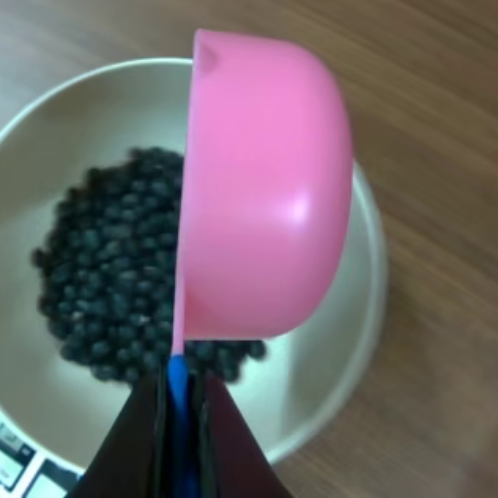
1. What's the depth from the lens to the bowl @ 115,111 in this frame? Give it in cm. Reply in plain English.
The bowl @ 115,111 appears at a camera distance of 23.5 centimetres.
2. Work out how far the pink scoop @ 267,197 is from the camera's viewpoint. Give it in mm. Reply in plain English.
From where the picture was taken, the pink scoop @ 267,197 is about 88 millimetres away.
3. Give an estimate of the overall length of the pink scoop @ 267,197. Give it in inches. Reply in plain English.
Along its longest axis, the pink scoop @ 267,197 measures 2.3 inches.
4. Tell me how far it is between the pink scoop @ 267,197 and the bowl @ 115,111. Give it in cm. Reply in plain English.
Between the pink scoop @ 267,197 and the bowl @ 115,111, the distance is 16.0 centimetres.
